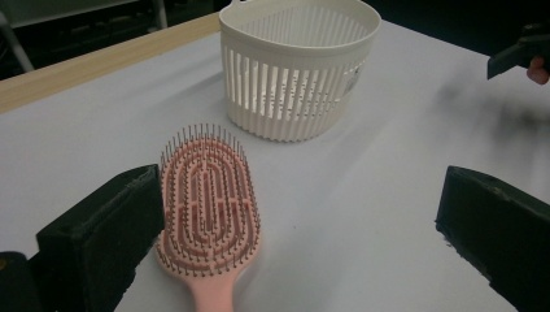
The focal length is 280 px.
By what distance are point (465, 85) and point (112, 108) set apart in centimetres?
45.9

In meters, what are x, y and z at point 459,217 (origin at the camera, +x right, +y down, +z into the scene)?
(0.052, 0.017, 0.079)

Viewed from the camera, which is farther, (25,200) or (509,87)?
(509,87)

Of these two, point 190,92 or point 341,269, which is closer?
point 341,269

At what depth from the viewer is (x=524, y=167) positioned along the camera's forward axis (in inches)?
11.73

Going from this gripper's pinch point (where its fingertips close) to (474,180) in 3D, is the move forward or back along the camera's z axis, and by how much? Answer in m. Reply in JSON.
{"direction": "back", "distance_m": 0.039}

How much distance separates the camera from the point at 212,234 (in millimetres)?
190

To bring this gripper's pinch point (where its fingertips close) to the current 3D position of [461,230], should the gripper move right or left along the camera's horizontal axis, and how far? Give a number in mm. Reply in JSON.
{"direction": "right", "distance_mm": 43}

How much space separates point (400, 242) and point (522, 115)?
29.7 cm

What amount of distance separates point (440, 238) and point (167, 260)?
0.208 meters

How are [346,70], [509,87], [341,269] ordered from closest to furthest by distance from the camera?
[341,269] < [346,70] < [509,87]

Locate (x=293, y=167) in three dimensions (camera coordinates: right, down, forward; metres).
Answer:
(0.017, 0.010, 0.261)

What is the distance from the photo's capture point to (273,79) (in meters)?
0.227

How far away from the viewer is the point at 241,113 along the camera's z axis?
0.268 meters

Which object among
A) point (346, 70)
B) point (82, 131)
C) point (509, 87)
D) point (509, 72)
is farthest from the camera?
point (509, 72)

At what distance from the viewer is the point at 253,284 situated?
18.7cm

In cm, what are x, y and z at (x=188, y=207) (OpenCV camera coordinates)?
(-6.3, 3.7, 20.6)

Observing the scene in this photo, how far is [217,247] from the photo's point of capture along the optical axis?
182 mm

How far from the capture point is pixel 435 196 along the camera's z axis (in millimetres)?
256

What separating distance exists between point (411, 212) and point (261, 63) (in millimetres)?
177

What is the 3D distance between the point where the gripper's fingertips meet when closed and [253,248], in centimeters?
9.6

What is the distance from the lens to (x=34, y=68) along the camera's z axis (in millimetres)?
1374

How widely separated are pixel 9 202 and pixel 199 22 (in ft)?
1.314

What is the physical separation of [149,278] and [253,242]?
7.0cm

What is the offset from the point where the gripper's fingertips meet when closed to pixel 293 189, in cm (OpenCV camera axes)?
(0.6, 2.1, 13.0)

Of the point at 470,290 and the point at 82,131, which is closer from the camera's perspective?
the point at 470,290

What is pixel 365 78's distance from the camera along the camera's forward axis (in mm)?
384
